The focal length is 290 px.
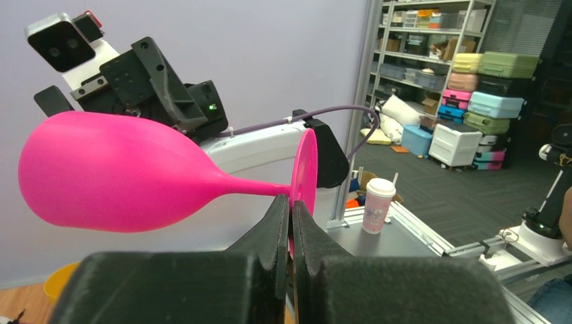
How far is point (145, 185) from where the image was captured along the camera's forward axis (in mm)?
163

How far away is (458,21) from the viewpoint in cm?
384.3

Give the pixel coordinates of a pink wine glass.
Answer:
(115, 171)

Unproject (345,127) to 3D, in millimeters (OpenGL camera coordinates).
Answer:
(167, 117, -903)

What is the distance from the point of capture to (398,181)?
10.351 ft

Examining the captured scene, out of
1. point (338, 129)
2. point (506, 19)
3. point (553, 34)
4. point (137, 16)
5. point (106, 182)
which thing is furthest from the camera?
point (506, 19)

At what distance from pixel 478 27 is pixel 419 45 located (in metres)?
0.781

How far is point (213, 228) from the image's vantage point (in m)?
0.883

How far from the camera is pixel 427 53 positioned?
14.056ft

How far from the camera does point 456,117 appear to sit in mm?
3785

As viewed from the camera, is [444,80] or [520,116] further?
[444,80]

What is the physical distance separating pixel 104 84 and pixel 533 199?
385.9 cm

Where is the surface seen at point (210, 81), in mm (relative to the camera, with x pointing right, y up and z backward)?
(-109, 112, -390)

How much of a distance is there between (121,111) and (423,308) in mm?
338

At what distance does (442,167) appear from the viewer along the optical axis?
363.1cm

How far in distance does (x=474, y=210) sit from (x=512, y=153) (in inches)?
59.60

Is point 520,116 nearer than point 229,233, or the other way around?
point 229,233

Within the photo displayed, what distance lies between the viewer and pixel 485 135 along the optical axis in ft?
11.372
